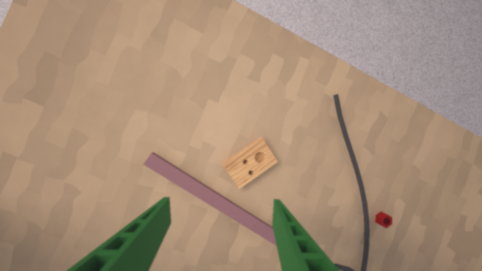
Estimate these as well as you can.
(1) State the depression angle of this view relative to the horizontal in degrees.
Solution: 81
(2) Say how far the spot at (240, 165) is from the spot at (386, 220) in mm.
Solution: 242
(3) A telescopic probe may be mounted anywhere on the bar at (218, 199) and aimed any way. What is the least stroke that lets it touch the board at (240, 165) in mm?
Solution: 20
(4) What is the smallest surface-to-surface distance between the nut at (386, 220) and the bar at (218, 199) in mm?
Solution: 118
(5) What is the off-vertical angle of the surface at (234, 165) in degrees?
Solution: 90
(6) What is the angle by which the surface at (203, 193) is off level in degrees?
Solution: 0
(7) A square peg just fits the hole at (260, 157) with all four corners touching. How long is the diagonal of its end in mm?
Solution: 14
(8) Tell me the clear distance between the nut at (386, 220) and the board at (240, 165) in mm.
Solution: 181
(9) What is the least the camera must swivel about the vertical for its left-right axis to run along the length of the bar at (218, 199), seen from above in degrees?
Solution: 35
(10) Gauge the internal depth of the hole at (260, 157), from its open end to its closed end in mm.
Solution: 6
